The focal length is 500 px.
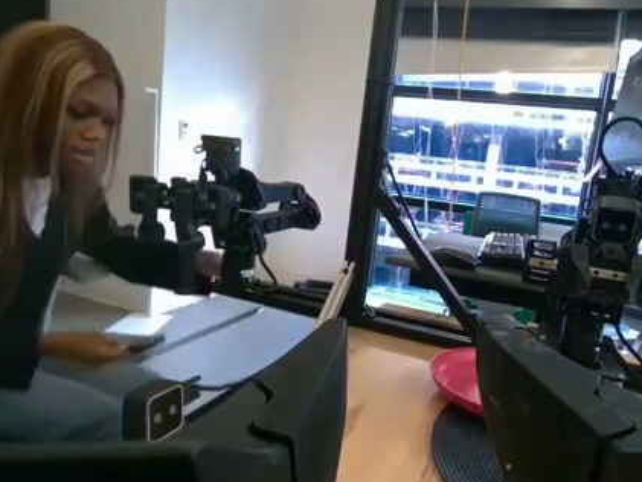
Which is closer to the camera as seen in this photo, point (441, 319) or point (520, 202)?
point (441, 319)

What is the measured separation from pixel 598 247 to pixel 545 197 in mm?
2789

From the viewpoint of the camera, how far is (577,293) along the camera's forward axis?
0.509m

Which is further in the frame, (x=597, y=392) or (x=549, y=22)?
(x=549, y=22)

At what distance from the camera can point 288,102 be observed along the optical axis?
3.018 meters

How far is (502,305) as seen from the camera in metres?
1.041

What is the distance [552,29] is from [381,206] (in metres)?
2.803

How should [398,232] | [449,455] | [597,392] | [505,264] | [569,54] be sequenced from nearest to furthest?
[597,392], [449,455], [398,232], [505,264], [569,54]

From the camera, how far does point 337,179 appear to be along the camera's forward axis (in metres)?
3.023

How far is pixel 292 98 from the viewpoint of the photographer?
3012 mm

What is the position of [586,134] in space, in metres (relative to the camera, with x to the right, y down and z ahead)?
(1.659, -0.663, 2.941)

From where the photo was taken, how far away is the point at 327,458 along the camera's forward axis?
0.081 metres

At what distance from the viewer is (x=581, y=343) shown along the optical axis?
0.653 m

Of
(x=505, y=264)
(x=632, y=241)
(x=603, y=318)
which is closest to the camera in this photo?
(x=632, y=241)

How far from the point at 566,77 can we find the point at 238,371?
3.066 m

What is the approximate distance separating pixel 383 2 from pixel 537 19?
270.7 cm

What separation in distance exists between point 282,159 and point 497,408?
9.993ft

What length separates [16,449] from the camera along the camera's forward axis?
37 millimetres

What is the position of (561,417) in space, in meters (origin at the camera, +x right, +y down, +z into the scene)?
(0.033, 0.024, 0.064)

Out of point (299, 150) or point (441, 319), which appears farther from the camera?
point (299, 150)

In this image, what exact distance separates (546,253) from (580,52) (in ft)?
9.576

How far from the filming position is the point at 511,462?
0.268 feet

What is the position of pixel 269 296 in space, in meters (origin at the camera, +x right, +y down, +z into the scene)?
(-0.091, 0.102, 0.910)
